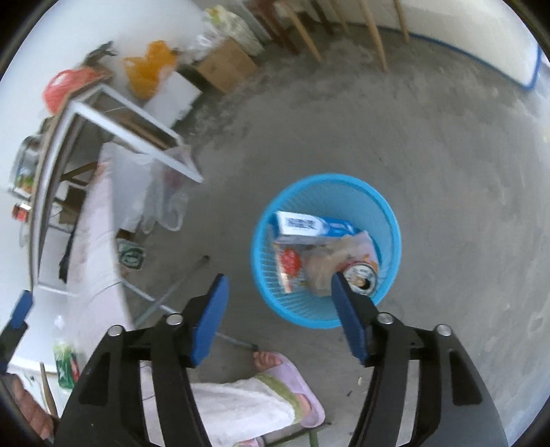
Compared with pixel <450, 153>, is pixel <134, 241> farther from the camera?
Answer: Yes
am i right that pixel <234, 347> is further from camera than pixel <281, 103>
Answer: No
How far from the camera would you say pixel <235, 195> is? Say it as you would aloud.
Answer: Seventy-two centimetres
